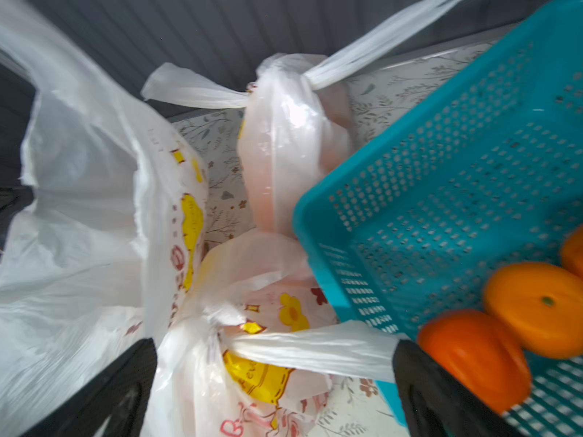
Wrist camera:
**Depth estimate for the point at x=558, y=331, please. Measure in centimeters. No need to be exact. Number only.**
20

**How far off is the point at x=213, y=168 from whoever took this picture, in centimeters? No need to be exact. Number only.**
51

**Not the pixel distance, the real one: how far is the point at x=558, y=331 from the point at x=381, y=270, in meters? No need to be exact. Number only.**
0.15

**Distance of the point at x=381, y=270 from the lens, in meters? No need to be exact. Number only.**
0.32

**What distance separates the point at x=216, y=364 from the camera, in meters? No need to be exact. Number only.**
0.19

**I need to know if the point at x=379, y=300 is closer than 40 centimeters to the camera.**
Yes.

